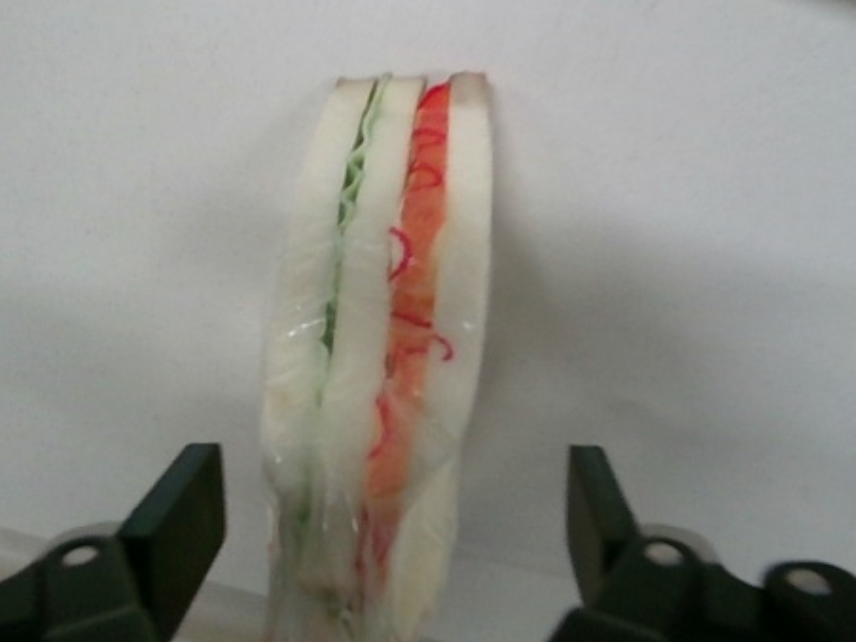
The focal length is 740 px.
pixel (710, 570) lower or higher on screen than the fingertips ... Lower.
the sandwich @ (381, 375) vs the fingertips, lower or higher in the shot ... Higher.
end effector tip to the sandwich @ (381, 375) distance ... 0.8 in.
